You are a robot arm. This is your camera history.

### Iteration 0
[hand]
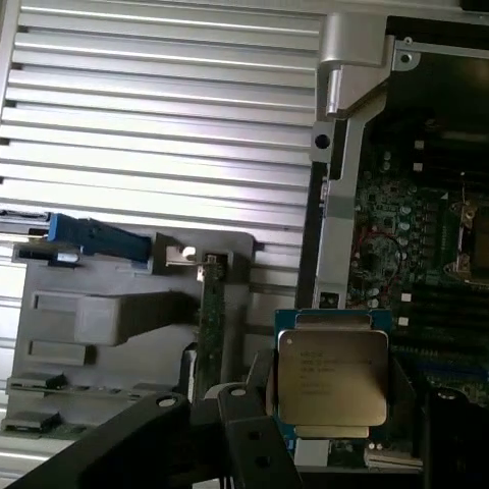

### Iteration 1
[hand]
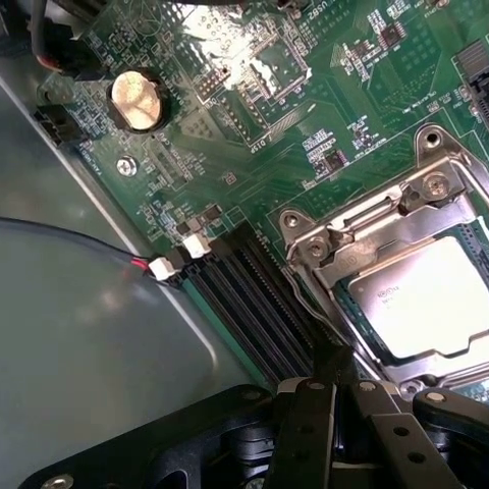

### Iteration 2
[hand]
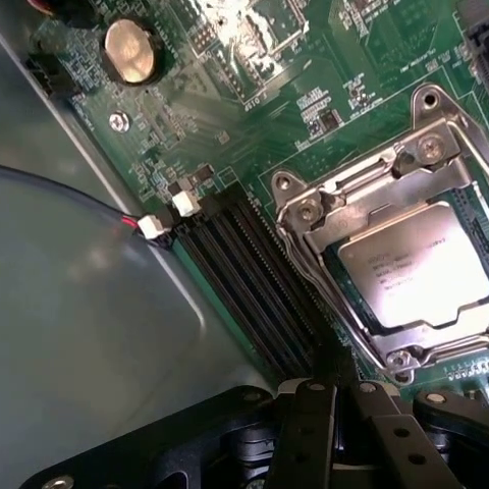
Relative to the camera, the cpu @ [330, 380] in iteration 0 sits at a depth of 5.5 inches.
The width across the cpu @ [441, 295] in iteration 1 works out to 1.7 inches.
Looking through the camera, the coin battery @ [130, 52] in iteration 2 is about 5.4 inches away.
